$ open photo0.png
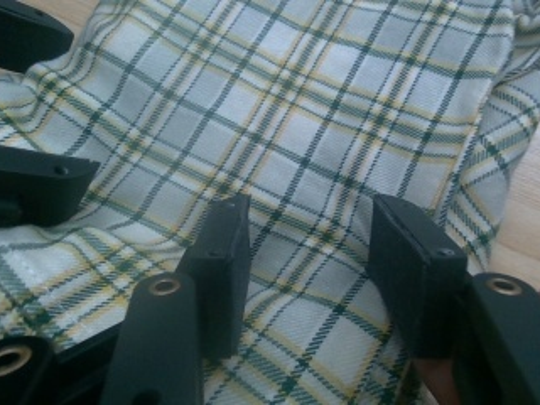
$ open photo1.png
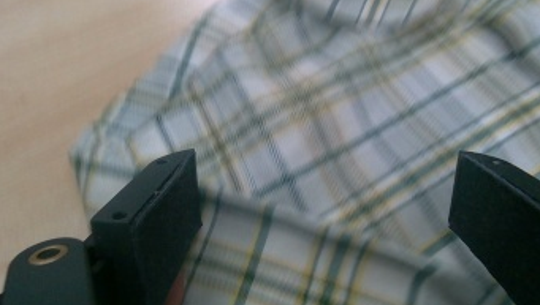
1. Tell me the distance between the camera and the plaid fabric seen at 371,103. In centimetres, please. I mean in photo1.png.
13 centimeters
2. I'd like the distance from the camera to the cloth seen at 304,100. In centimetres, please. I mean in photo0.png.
12 centimeters
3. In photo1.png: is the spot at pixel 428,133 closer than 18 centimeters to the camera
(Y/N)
Y
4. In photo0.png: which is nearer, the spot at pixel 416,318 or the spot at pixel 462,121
the spot at pixel 416,318
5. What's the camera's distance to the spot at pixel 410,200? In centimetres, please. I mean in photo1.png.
11 centimeters
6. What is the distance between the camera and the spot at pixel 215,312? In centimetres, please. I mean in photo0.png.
7 centimeters
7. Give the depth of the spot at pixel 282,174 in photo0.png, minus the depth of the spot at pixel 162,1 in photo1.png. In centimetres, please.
-4 centimeters
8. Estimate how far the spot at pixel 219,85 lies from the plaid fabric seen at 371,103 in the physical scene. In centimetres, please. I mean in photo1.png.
6 centimeters
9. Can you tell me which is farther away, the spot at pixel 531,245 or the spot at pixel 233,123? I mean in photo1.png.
the spot at pixel 233,123
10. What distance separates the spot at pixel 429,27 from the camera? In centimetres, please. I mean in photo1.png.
14 centimeters
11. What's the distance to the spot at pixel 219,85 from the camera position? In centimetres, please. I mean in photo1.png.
14 centimeters
